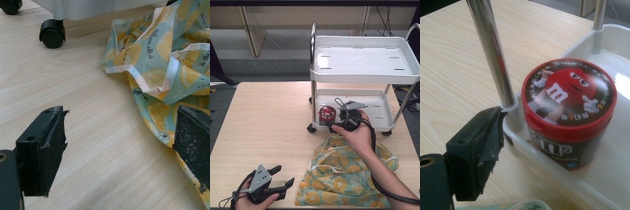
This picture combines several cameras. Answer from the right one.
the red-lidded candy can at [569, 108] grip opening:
63 mm
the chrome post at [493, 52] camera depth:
124 mm
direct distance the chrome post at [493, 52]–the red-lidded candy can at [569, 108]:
62 mm
